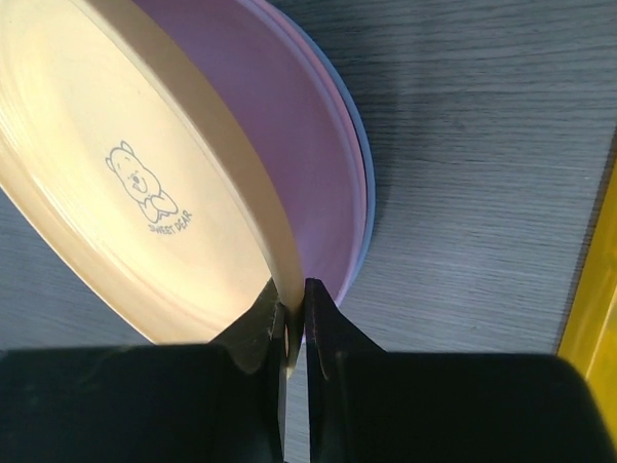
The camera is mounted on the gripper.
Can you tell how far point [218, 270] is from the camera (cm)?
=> 19.3 cm
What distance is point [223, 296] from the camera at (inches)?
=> 8.0 in
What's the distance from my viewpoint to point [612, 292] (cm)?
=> 16.5 cm
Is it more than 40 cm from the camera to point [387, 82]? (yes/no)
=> No
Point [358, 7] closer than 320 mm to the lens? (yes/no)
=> Yes
